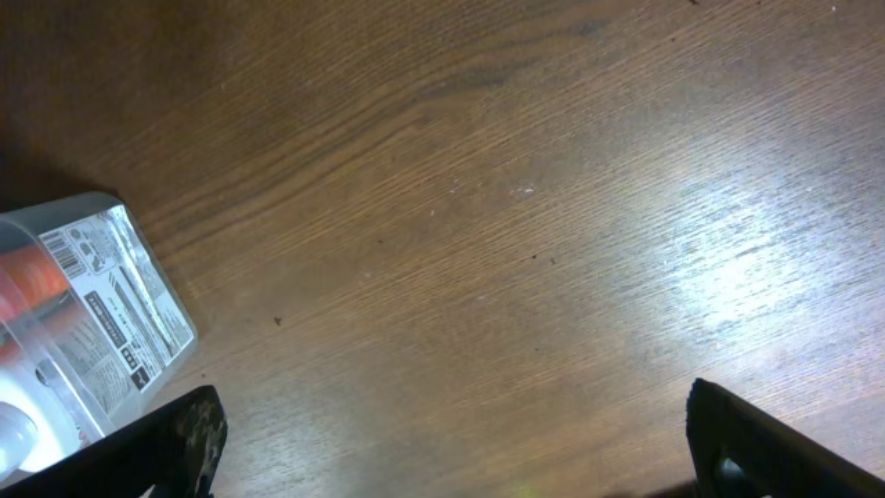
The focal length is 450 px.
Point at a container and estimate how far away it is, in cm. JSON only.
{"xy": [97, 325], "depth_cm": 20.8}
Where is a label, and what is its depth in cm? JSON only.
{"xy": [143, 331], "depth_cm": 23.2}
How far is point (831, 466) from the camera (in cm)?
6.2
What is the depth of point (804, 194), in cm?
24.8
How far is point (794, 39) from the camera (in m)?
0.221
